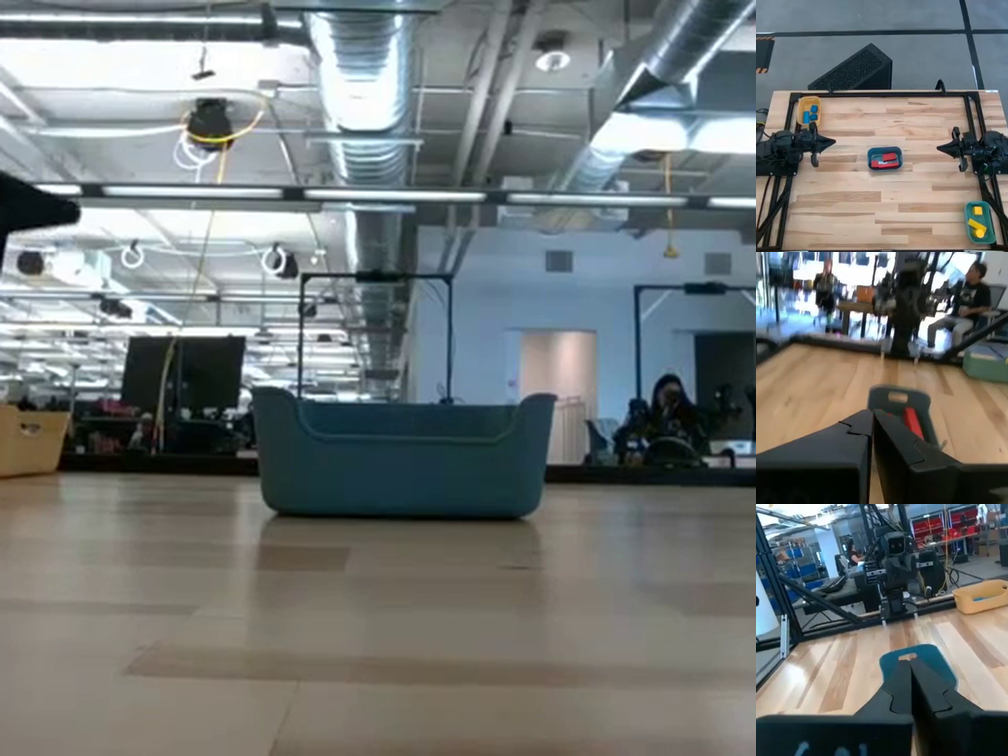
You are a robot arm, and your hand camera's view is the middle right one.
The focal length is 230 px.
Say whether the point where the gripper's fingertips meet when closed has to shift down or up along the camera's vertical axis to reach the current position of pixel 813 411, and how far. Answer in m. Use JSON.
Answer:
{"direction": "down", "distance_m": 0.041}

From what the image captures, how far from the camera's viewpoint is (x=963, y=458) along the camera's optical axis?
14.05 inches

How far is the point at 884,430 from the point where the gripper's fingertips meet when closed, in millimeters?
29

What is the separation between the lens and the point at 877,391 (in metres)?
0.398

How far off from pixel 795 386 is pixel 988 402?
43.5cm

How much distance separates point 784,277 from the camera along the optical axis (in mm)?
4106

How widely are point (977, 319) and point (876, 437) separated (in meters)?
3.545

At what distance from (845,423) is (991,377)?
2.171ft

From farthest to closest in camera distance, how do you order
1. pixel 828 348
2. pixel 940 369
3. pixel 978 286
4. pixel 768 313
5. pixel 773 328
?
pixel 768 313
pixel 773 328
pixel 978 286
pixel 828 348
pixel 940 369

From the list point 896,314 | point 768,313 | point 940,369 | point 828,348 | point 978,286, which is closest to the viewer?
point 896,314

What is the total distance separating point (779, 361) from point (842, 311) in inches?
59.68

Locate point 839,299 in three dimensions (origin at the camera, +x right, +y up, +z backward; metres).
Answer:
(-0.406, 0.748, -2.124)

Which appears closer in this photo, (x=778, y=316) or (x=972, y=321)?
(x=972, y=321)

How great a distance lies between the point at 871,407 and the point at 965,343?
0.472 m

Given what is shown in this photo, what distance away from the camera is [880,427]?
86 mm

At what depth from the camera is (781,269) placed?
407.4cm

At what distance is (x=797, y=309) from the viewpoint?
4.376m

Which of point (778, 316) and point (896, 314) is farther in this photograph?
point (778, 316)

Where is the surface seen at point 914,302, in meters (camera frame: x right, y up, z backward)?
(0.068, 0.167, -0.515)

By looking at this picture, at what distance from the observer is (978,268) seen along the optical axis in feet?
10.376

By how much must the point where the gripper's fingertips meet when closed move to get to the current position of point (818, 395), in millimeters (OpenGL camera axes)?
(-126, -17, -347)

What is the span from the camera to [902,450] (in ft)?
0.220

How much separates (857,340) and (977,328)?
2897 mm

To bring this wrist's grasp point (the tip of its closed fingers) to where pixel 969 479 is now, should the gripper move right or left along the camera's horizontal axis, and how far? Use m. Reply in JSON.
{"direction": "right", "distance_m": 0.019}

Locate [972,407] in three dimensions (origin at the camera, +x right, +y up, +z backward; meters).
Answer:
(0.191, -0.064, -0.515)

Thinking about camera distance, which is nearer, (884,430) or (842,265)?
(884,430)

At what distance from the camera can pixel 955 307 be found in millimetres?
3130
